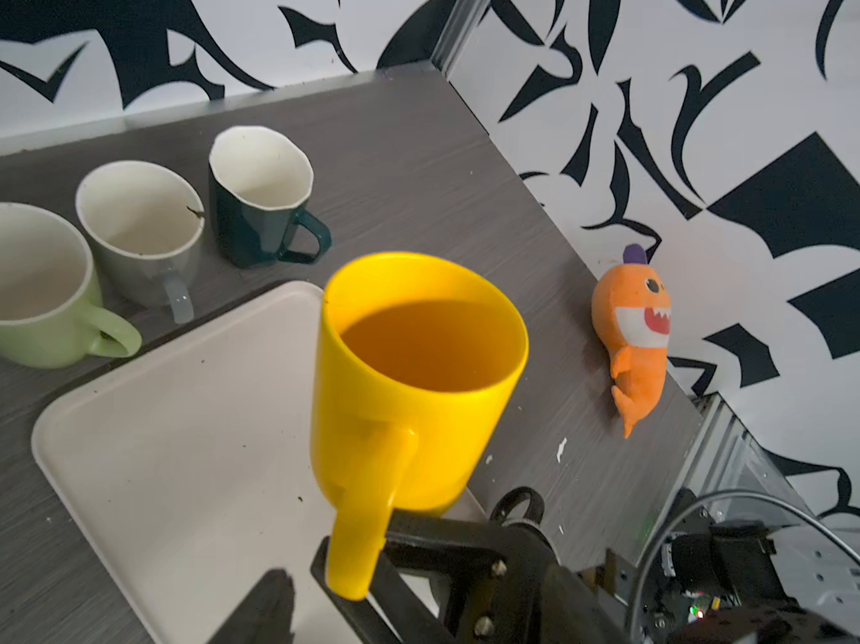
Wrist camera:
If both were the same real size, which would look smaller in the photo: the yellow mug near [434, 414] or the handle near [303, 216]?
the handle
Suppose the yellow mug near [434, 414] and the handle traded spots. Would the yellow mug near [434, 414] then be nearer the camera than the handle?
no
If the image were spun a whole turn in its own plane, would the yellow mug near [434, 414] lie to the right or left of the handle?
right
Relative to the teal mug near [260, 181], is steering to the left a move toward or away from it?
toward
